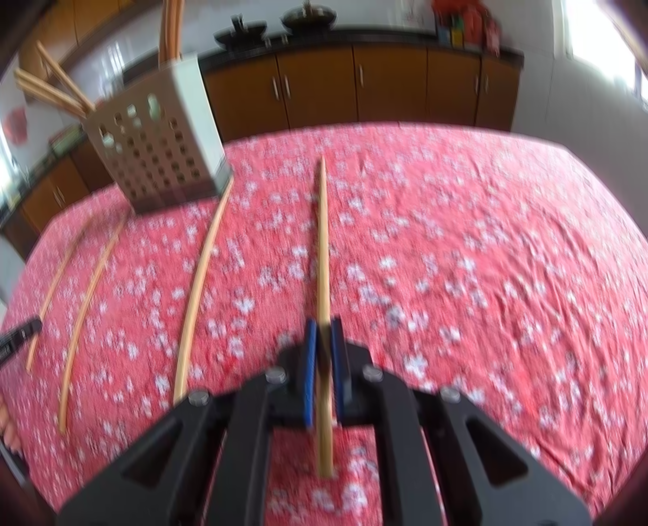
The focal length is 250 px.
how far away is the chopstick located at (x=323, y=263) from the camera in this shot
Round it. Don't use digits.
sixteen centimetres
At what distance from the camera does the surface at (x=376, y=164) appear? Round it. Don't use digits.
twenty-four centimetres
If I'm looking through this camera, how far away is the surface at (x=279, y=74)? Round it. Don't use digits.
ninety-five centimetres
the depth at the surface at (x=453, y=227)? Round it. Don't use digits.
seventeen centimetres
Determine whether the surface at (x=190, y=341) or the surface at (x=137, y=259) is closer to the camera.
the surface at (x=190, y=341)
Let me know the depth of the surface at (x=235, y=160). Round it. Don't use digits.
twenty-seven centimetres
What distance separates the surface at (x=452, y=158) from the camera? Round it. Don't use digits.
twenty-four centimetres
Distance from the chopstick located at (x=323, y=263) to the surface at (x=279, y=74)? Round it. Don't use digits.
one hundred twenty-four centimetres
